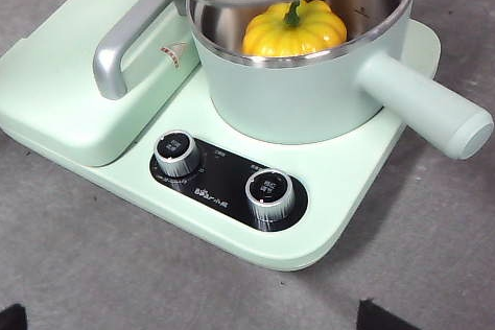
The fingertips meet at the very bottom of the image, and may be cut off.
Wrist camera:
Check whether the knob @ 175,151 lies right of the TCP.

No

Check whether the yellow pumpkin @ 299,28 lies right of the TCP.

Yes

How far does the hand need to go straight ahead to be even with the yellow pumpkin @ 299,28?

~27.5 cm

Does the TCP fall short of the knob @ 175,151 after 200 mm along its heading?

Yes

